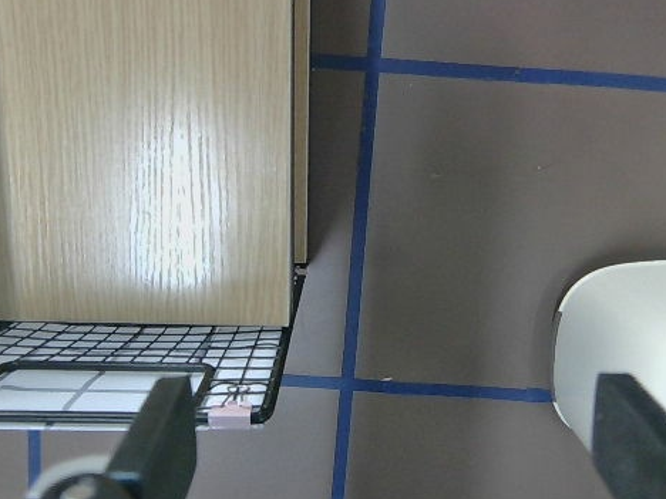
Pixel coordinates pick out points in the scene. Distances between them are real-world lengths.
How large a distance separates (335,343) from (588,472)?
22.1cm

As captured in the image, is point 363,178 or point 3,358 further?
point 363,178

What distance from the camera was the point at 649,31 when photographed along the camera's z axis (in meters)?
0.46

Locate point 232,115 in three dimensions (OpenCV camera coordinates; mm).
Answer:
(-61, -81, 398)

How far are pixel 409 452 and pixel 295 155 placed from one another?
250 millimetres

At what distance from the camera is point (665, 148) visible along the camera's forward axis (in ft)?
1.54

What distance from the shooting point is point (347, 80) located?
46.2 centimetres

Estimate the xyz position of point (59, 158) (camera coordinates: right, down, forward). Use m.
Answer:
(-0.166, -0.055, 0.398)

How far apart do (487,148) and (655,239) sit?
0.14 metres

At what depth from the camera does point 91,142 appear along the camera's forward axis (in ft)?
1.30

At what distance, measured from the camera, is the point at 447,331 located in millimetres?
493

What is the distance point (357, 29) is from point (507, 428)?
12.51 inches

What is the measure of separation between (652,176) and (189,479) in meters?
0.44

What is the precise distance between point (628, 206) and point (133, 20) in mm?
361

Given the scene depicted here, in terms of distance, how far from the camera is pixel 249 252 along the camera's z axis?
16.28 inches

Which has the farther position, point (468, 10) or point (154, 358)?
point (468, 10)

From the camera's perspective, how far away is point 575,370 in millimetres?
455

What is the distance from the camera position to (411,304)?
19.31 inches

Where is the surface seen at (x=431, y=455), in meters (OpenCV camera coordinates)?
(0.076, 0.159, 0.510)

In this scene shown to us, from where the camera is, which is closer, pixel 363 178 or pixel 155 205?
pixel 155 205

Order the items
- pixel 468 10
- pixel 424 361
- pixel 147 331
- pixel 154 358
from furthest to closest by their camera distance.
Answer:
pixel 424 361, pixel 468 10, pixel 147 331, pixel 154 358

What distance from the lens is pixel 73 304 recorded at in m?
0.41

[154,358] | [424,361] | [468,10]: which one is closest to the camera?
[154,358]
